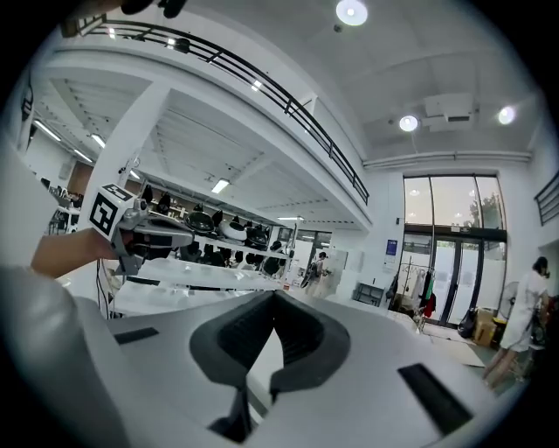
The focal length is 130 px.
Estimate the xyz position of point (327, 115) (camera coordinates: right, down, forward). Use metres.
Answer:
(1.277, -2.874, 2.696)

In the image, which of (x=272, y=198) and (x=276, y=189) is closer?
(x=276, y=189)

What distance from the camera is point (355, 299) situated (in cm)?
329.6

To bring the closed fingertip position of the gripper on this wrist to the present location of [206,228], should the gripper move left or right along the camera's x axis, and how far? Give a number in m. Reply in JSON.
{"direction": "left", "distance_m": 0.686}

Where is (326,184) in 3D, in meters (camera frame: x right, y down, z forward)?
(0.793, -0.686, 2.030)

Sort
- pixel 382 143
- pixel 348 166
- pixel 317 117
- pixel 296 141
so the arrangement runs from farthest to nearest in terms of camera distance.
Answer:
1. pixel 382 143
2. pixel 348 166
3. pixel 317 117
4. pixel 296 141

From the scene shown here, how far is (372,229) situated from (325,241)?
1867 mm

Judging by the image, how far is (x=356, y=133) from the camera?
3.297 metres

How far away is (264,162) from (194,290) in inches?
82.26

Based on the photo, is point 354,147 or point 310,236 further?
point 310,236

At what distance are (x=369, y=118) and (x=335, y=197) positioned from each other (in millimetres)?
3446

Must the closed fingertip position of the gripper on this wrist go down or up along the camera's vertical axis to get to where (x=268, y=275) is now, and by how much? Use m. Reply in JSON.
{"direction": "down", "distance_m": 0.752}

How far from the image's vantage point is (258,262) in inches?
82.38

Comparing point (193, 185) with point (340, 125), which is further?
point (340, 125)

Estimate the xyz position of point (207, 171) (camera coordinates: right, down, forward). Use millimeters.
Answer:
(-1695, -1305, 2825)

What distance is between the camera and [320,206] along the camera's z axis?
331.3 centimetres

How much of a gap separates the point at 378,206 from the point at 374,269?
6.756 ft

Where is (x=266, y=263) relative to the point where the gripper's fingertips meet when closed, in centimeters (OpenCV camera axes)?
(-17.5, 57.3, 202.4)

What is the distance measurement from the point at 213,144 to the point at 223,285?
212.1cm

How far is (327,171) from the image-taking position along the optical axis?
2.055 metres

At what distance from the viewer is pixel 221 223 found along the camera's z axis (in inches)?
56.18

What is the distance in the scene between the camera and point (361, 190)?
365.2cm

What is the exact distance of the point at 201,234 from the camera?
1149mm

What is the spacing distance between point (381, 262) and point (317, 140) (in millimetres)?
3726

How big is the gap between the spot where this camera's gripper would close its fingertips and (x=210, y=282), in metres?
1.383

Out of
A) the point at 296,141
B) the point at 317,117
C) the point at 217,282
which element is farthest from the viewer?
the point at 317,117

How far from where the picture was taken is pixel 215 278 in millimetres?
1308
